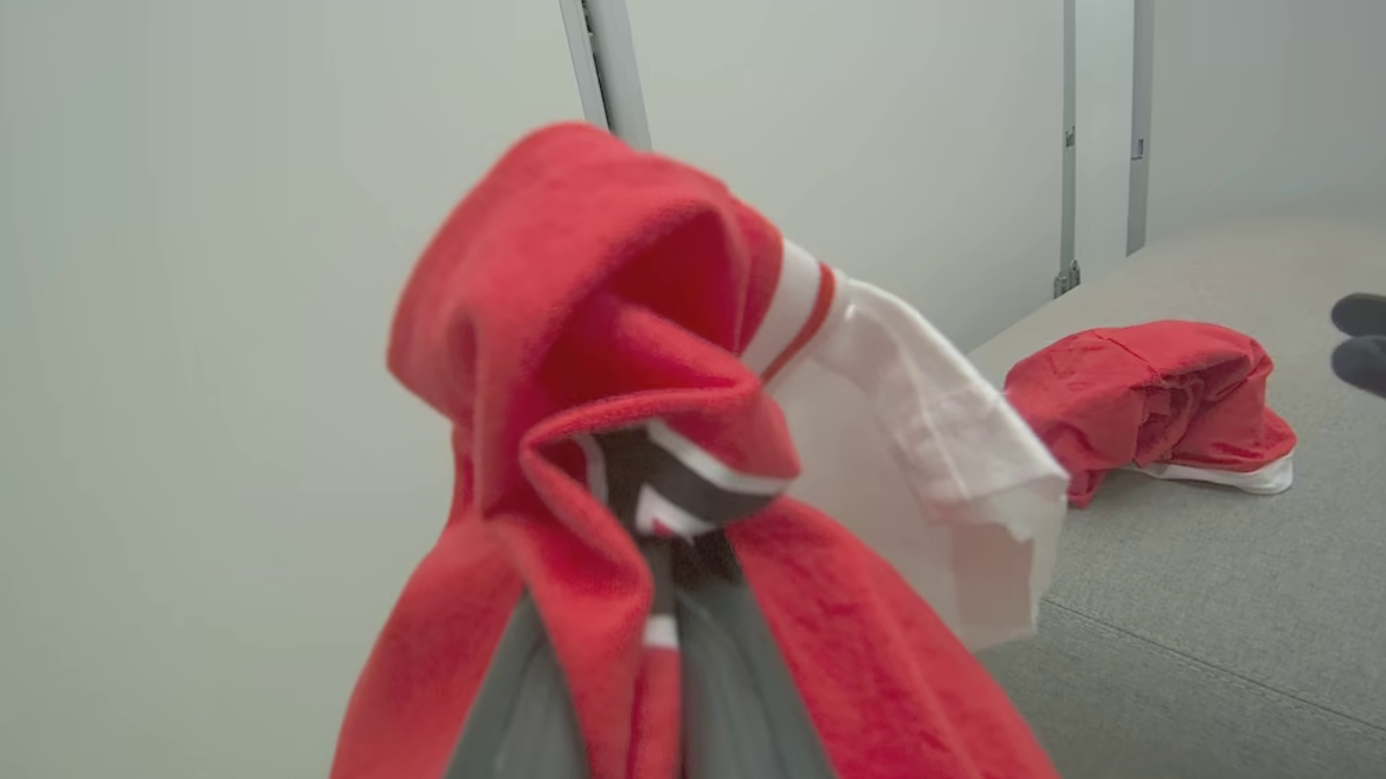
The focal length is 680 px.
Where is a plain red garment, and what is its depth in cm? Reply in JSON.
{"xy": [1143, 392], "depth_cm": 40.0}
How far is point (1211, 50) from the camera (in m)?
1.131
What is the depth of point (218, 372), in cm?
52.3
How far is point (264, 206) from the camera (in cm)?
52.2
